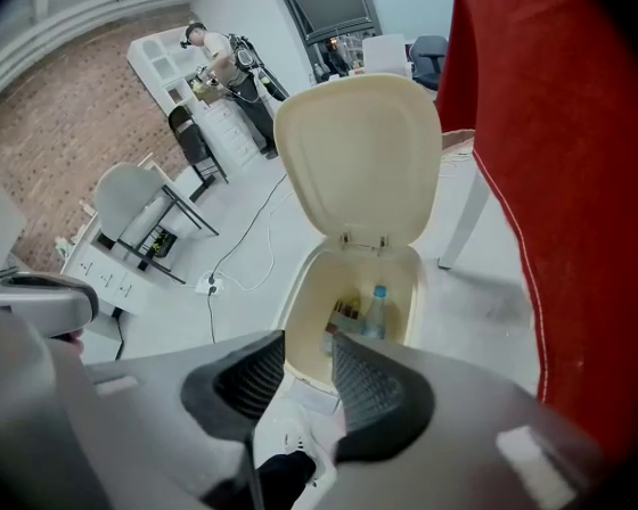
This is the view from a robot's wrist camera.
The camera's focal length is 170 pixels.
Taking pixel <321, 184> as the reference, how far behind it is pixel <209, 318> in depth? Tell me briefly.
My estimate is 57 centimeters.
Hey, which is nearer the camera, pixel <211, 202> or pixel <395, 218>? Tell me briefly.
Pixel <395, 218>.
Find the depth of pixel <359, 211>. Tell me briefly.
Approximately 24 centimeters.
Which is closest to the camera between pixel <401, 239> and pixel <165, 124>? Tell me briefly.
Looks like pixel <401, 239>.
